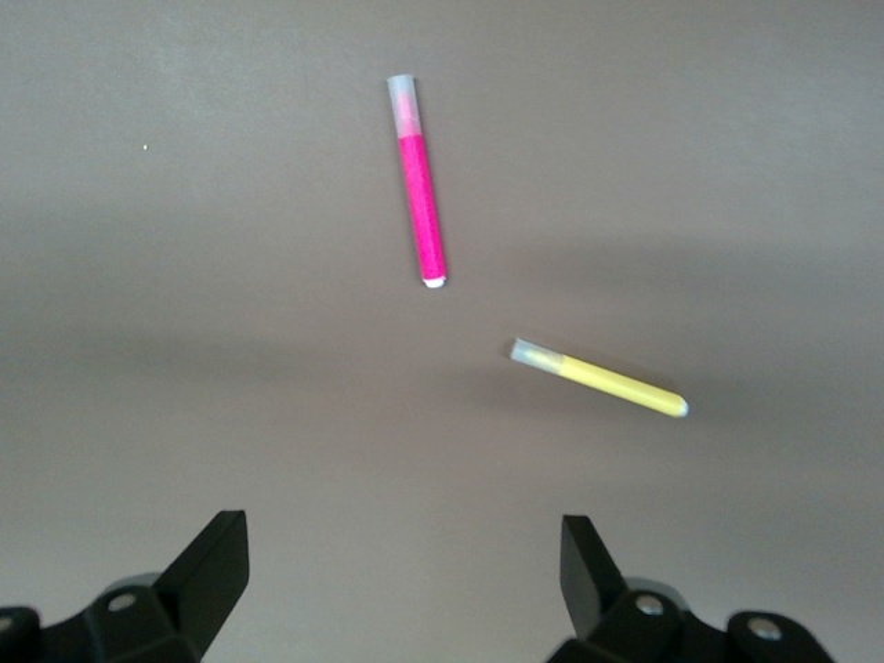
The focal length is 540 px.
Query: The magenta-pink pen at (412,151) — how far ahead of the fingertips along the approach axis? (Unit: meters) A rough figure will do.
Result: 0.19 meters
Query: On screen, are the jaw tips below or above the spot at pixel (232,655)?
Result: above
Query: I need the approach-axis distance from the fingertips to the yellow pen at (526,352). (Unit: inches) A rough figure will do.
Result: 9 inches
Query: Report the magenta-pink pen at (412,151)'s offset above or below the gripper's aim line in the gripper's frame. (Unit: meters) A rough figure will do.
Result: 0.15 meters up
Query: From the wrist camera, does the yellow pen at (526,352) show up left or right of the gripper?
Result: right
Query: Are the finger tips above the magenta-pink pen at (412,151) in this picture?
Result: no
